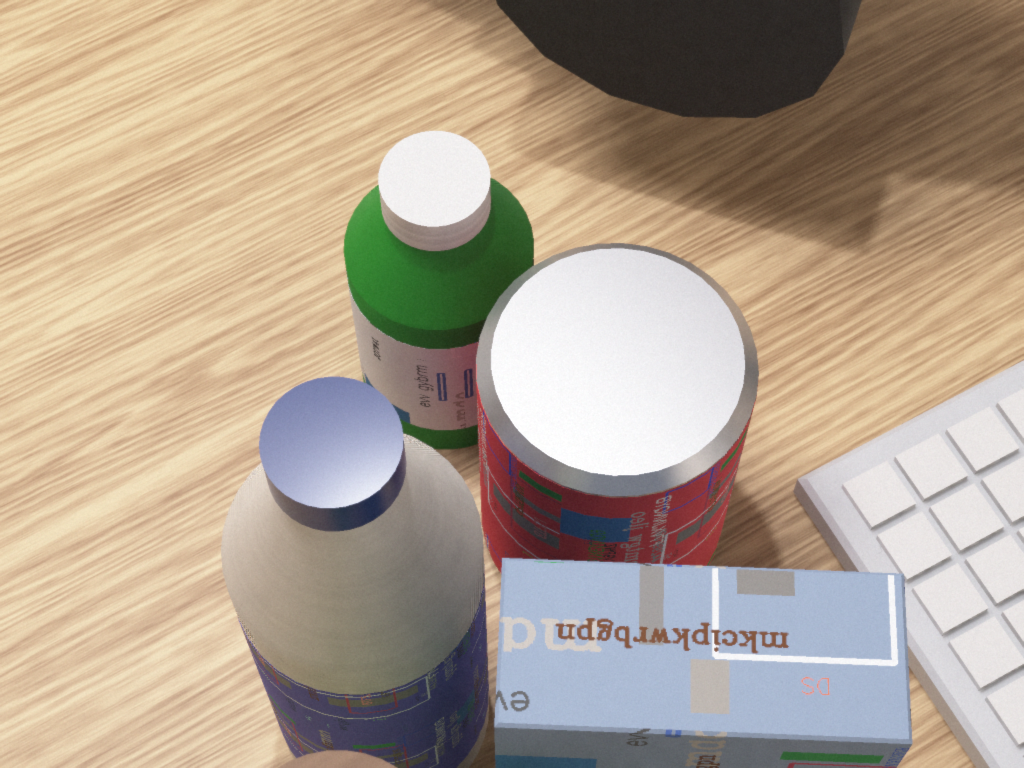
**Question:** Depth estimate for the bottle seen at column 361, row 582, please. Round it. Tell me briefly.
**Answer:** I'd estimate 43 cm.

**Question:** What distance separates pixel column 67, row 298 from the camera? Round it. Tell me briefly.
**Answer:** I'd estimate 64 cm.

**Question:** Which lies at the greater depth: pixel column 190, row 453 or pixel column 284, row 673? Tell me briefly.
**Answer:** I think pixel column 190, row 453.

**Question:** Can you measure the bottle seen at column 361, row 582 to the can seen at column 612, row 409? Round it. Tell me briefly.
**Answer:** About 10 cm.

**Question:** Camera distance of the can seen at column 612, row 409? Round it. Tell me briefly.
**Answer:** Approximately 50 cm.

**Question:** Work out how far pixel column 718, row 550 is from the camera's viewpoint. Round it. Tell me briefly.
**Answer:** Approximately 60 cm.

